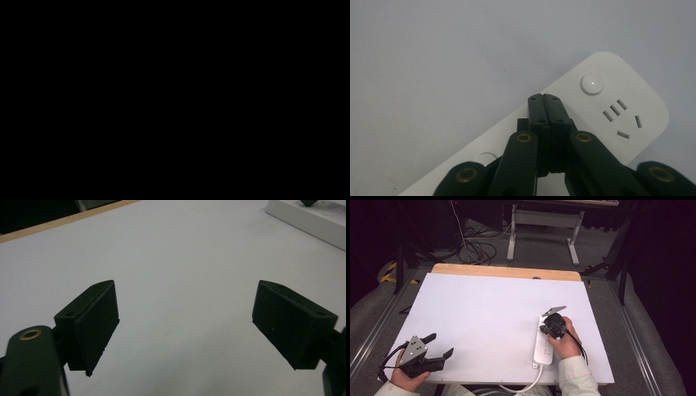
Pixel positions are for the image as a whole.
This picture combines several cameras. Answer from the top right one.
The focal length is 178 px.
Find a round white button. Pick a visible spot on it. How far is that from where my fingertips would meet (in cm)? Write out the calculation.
Where the fingertips would meet: at (536, 111), depth: about 11.2 cm
Round white button: at (591, 83), depth: about 11.1 cm
Forward = object depth - fingertip depth = 11.1 - 11.2 = -0.1 cm
Right of the fingertips: about 3.5 cm
Down from the fingertips: about -1.8 cm
Straight-line distance = sqrt(forward^2 + right^2 + down^2) = sqrt((-0.1)^2 + 3.5^2 + (-1.8)^2) = 3.9 cm
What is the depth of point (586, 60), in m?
0.120
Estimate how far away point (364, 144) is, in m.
0.133
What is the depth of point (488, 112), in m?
0.140
